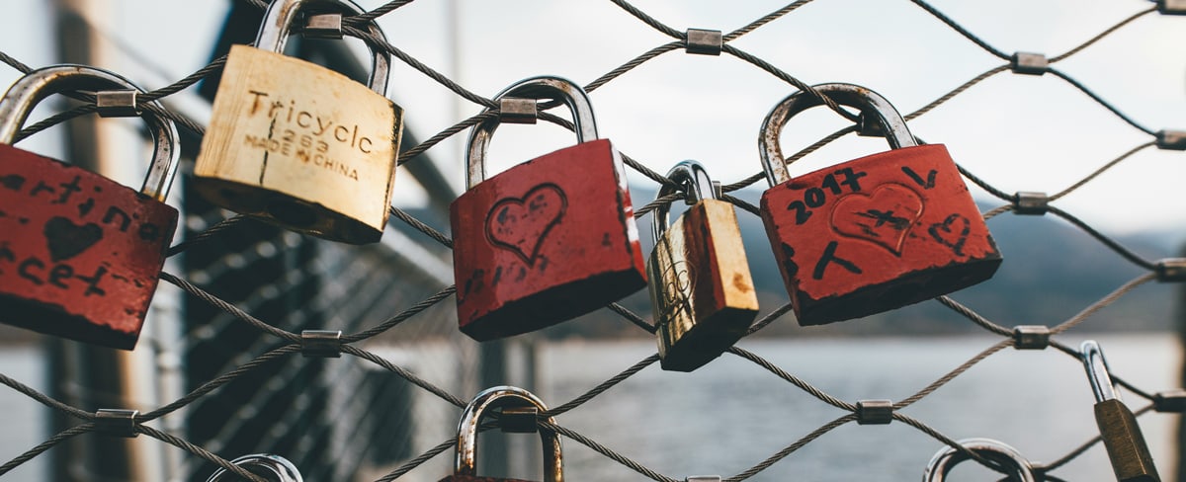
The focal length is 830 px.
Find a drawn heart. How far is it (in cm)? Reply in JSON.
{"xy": [879, 215], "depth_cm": 19.0}
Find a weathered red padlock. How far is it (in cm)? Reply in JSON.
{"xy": [542, 229], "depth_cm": 17.8}
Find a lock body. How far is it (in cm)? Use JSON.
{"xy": [876, 235], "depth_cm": 18.6}
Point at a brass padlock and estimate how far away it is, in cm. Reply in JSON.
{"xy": [699, 275], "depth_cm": 18.1}
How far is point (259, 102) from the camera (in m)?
0.18
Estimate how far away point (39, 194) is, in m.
0.17
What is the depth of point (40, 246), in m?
0.17
